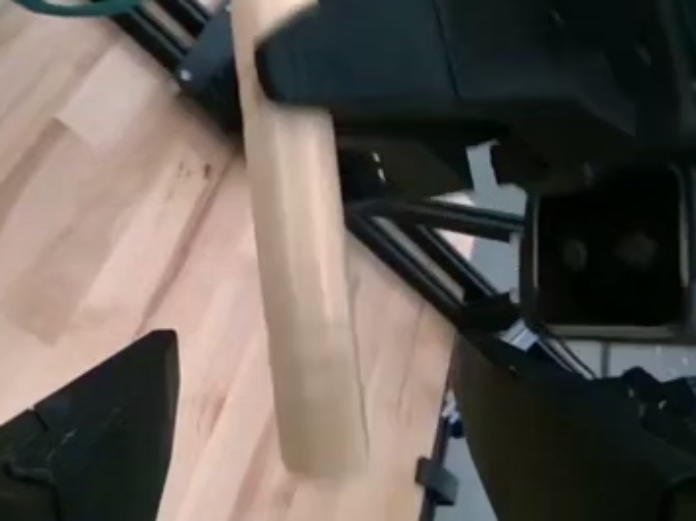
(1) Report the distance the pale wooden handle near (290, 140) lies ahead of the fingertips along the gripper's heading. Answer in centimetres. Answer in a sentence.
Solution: In the gripper's forward direction, the gap from the tips to the pale wooden handle near (290, 140) measures 2 centimetres.
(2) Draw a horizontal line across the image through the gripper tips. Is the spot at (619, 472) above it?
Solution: No.
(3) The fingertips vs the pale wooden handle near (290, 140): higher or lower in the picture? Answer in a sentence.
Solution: In the picture, the fingertips appear lower than the pale wooden handle near (290, 140).
